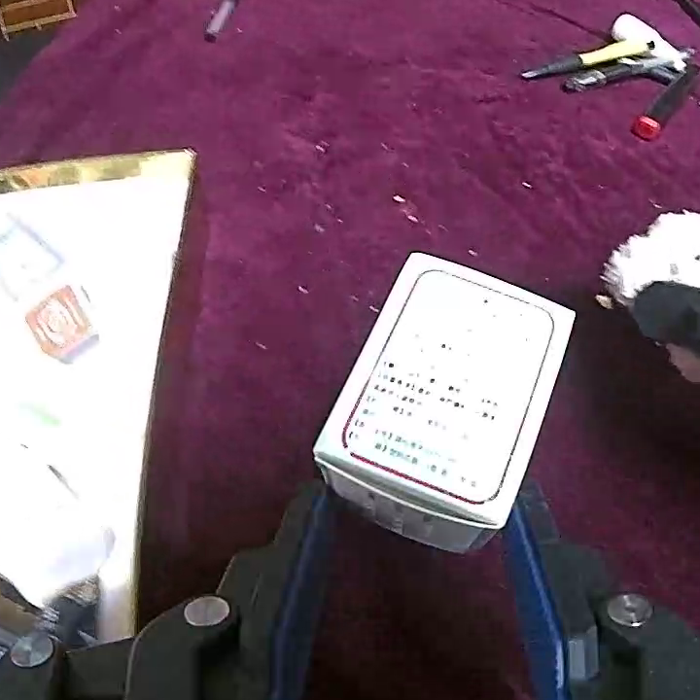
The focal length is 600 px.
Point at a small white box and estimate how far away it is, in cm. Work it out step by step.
Pixel: (451, 402)
Edges: (354, 366), (535, 443)
Size in the image = sqrt((535 - 354)^2 + (443 - 366)^2) = 197 px
Physical size ≈ 3.4 cm
Depth = focal length * physical size / size in the image = 600 * 3.4 / 197 = 10.4 cm
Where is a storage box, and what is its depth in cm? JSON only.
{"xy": [174, 232], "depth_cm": 20.9}
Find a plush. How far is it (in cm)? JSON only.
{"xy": [694, 262], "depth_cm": 17.4}
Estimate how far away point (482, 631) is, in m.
0.167
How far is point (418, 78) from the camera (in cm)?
37.6
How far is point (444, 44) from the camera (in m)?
0.414
